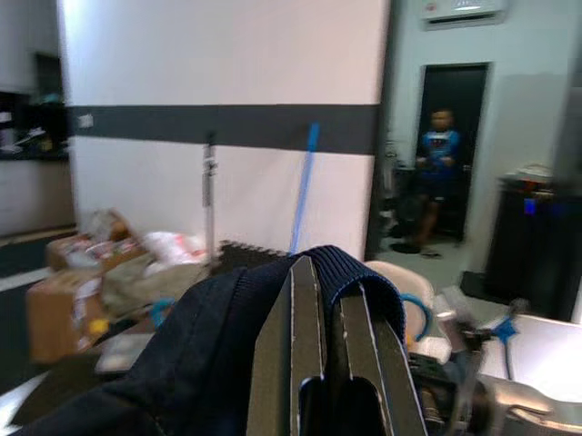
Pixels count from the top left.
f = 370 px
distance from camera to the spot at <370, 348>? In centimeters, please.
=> 7.2 centimeters.
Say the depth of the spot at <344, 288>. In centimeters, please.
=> 8.7 centimeters.
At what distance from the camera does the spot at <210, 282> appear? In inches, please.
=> 5.4 inches.
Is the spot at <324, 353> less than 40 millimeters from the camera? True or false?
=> False.
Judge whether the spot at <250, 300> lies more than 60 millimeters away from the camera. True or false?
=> True.
